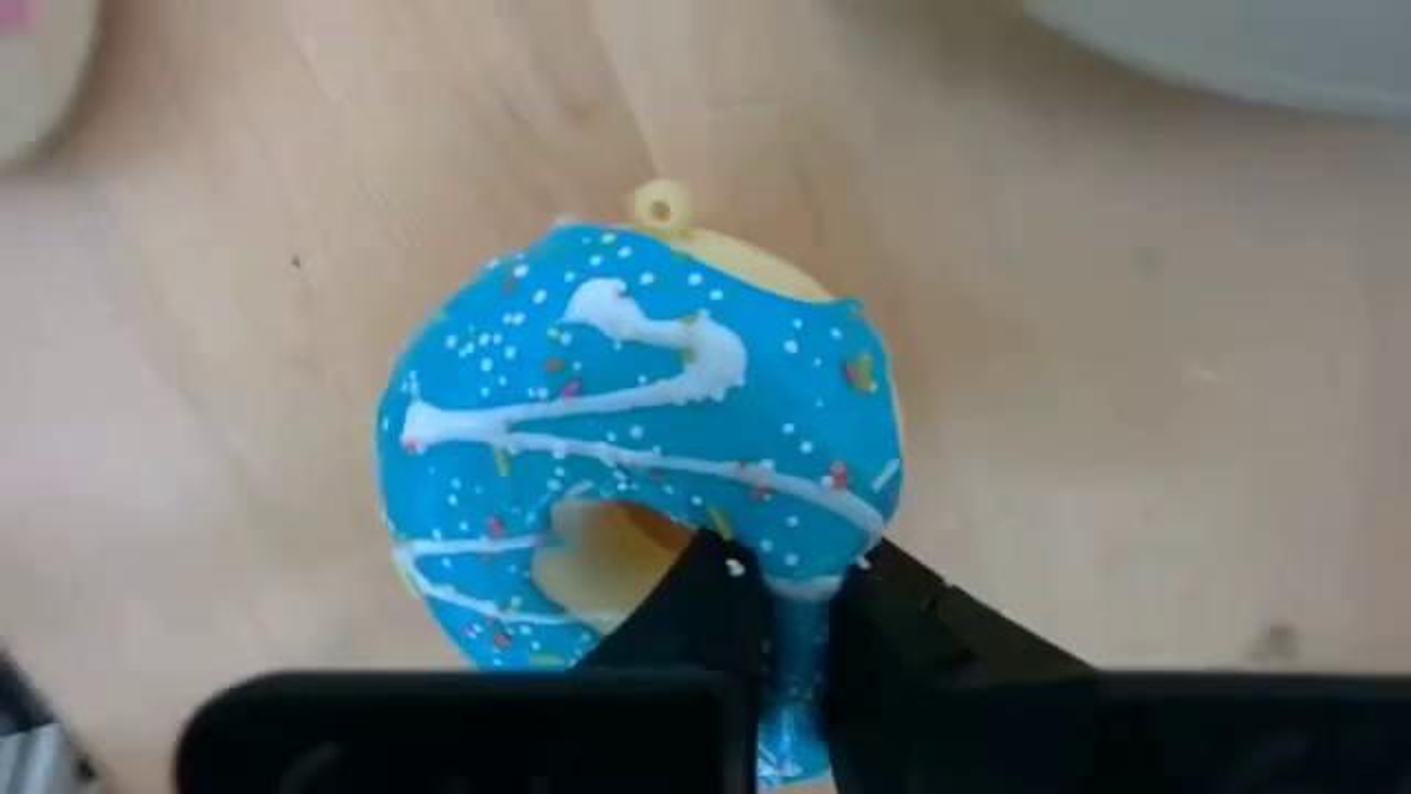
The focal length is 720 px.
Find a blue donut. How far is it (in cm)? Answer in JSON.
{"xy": [614, 376], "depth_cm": 8.2}
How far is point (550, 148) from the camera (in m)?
0.114
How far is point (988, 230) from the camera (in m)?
0.107
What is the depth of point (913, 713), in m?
0.059
